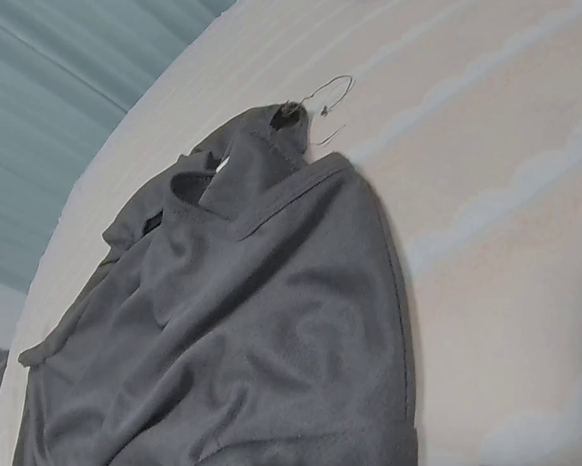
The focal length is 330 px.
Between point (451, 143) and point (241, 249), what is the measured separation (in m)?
0.11

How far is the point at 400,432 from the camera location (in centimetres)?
8.4

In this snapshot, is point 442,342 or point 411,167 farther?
point 411,167

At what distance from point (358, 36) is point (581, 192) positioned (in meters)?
0.23

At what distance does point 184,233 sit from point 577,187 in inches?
8.17

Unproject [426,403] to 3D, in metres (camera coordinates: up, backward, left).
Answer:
(-0.051, -0.087, -0.043)

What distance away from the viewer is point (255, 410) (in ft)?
0.40

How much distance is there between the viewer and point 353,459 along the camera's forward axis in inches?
3.43

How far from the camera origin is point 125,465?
0.16 metres

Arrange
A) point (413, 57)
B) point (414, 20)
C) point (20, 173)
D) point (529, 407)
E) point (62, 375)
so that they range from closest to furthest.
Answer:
1. point (529, 407)
2. point (413, 57)
3. point (414, 20)
4. point (62, 375)
5. point (20, 173)

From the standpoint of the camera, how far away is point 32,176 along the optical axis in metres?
1.60

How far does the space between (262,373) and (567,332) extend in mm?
114

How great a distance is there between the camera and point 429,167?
141mm

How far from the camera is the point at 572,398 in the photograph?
6.3 cm

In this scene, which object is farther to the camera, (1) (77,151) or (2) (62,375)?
(1) (77,151)

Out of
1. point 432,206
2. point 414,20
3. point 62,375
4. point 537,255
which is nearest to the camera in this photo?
point 537,255

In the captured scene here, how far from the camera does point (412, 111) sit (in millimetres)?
168

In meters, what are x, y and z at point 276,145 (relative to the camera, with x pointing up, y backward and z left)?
(0.054, -0.206, 0.009)

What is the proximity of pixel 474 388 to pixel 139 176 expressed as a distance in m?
0.50

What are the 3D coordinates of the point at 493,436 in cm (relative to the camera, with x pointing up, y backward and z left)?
(-5.4, -7.0, -5.7)

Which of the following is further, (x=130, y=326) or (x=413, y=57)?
(x=130, y=326)

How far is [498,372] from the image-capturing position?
3.14 inches

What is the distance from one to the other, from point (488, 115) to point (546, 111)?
2.5 cm
